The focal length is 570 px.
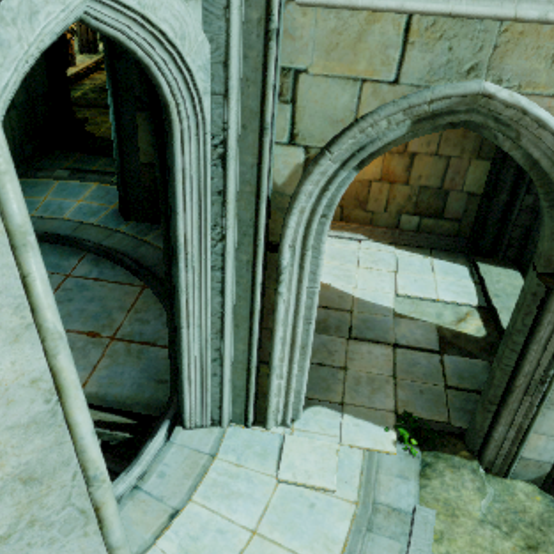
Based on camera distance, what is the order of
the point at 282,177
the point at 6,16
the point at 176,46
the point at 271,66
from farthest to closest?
the point at 282,177, the point at 271,66, the point at 176,46, the point at 6,16

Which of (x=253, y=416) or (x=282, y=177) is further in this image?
(x=253, y=416)

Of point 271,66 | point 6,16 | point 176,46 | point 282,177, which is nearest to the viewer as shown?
point 6,16

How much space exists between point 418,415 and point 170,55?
20.6 feet

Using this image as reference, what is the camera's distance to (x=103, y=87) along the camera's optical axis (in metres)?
26.2

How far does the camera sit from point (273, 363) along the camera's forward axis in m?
7.52

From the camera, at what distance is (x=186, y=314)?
22.9 feet

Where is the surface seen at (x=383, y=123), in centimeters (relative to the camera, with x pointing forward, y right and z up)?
(566, 103, 151)

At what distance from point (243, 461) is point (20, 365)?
6.14 meters

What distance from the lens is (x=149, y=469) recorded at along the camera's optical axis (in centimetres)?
752

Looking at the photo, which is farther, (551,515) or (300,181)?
(551,515)

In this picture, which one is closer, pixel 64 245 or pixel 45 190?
pixel 64 245

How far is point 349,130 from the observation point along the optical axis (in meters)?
5.69

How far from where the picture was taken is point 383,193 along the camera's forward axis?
12.7 m

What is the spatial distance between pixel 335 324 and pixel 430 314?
1956 mm

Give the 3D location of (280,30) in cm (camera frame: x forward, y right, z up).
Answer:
(536, 2, 230)

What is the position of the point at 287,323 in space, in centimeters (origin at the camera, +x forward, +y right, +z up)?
(721, 12, -59)

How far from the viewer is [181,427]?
8167mm

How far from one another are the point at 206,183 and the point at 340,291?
574 cm

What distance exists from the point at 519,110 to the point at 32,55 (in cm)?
419

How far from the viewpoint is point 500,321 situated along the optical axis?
34.8ft

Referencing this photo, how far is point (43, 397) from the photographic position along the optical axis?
6.99ft

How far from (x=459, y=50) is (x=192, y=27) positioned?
2.42 metres
